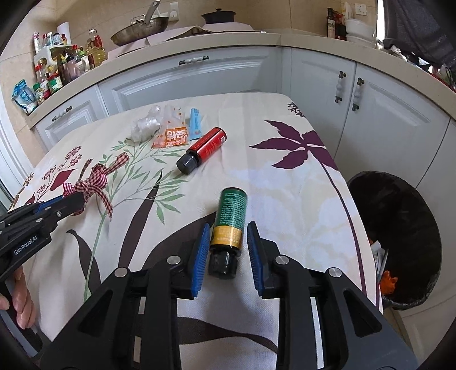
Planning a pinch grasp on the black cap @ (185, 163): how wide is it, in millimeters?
Around 21 mm across.
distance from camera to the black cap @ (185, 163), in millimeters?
Around 182 mm.
